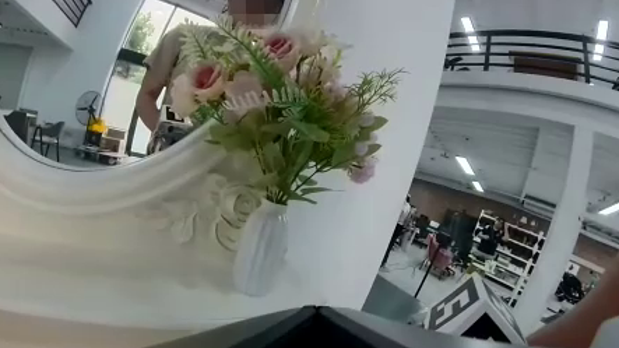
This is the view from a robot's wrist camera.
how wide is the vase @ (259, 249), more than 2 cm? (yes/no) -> yes
